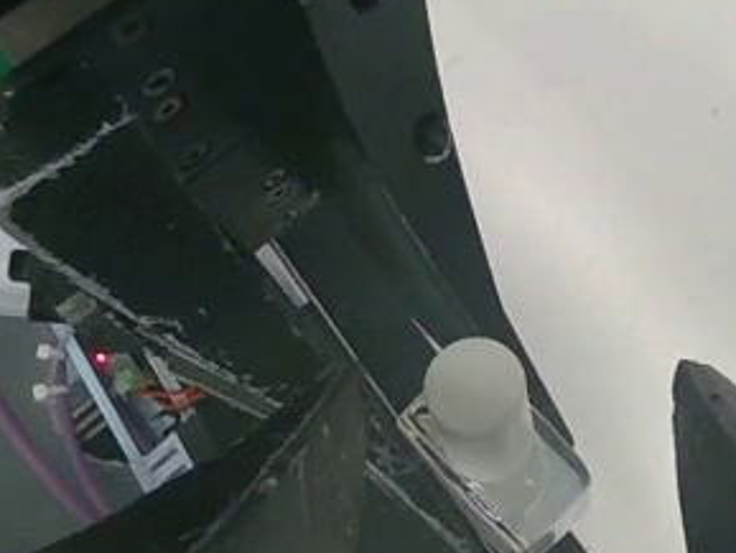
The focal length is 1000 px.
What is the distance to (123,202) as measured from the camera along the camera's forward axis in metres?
0.143

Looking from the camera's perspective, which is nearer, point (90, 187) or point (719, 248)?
point (90, 187)

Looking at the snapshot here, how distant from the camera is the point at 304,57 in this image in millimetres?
154

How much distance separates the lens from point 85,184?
5.39 inches

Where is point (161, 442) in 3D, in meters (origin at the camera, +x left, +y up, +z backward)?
(0.107, -0.088, -0.550)

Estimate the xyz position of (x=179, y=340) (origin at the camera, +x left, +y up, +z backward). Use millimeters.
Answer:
(29, -10, -163)

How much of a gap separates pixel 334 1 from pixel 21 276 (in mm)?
304

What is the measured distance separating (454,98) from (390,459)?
0.386 metres

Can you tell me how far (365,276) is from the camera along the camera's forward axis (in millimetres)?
203

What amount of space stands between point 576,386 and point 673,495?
0.070 metres

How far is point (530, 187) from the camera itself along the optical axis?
20.33 inches

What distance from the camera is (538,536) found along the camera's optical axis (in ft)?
0.585

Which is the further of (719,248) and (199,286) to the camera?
(719,248)

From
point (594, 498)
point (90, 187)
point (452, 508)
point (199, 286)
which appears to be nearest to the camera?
point (90, 187)

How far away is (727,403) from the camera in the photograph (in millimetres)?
116

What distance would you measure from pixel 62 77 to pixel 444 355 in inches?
2.60

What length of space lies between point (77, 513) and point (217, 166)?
0.416m

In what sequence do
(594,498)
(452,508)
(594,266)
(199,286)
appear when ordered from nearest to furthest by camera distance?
(199,286) → (452,508) → (594,498) → (594,266)

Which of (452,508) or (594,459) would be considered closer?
(452,508)

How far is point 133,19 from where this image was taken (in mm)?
140

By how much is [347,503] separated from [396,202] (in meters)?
0.060

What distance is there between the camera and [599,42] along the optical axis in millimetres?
526

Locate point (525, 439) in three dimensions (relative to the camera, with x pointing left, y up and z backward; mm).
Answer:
(-26, -27, -163)
